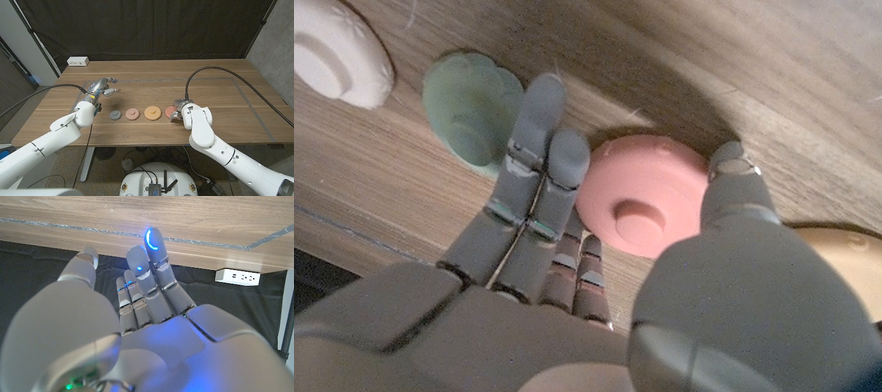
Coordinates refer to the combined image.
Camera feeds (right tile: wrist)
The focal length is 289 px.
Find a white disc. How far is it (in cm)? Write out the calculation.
Position in the image: (332, 48)
Edge pixels: (301, 78), (361, 18)
Size in pixels = √((361 - 301)² + (78 - 18)²) = 85 px
Actual size ≈ 4.2 cm
Distance = focal length · actual size / size in pixels = 289 · 4.2 / 85 = 14.3 cm
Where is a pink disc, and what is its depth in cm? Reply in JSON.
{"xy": [643, 194], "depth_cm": 13.4}
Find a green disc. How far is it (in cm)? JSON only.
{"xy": [470, 113], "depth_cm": 13.9}
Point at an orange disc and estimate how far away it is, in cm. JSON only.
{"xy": [866, 273], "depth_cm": 14.4}
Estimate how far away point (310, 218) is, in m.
0.40
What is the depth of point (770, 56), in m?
0.10
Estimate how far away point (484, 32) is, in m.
0.13
